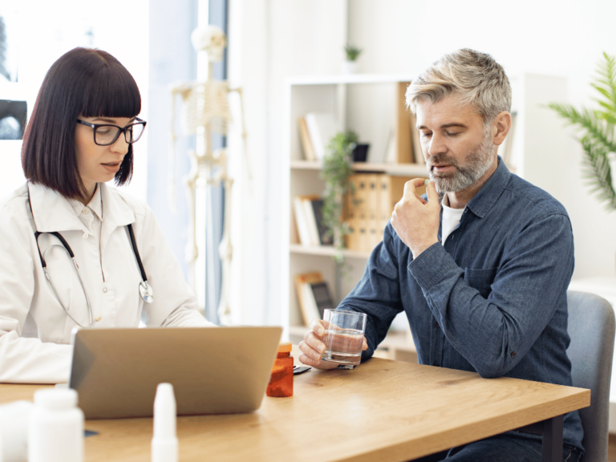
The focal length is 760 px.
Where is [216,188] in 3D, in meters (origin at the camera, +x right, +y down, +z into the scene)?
(-0.52, -0.24, 4.35)

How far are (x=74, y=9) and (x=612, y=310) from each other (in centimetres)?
275

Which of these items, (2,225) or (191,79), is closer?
(2,225)

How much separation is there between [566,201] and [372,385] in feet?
8.46

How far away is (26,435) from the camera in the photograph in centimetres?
105

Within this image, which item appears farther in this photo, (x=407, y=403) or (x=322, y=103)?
(x=322, y=103)

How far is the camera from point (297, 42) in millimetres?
4521

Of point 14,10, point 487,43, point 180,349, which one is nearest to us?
point 180,349

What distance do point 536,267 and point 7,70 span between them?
244 cm

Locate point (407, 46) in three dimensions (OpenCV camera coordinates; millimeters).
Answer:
(570, -1064, 4359)

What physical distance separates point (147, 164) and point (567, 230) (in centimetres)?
268

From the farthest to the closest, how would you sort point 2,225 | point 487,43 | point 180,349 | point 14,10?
point 487,43
point 14,10
point 2,225
point 180,349

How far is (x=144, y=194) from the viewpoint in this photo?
154 inches

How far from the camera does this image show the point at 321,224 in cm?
422

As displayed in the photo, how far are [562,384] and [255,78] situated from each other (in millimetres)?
3086

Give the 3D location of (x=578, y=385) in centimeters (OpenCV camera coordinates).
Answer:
(63, 36, 175)

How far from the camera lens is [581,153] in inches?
144

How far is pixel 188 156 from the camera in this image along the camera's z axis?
4.18 meters

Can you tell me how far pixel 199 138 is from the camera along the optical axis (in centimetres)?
378

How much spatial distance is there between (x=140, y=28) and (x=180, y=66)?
0.33 m

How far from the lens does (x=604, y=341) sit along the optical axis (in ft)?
5.62

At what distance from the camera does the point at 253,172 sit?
14.5ft
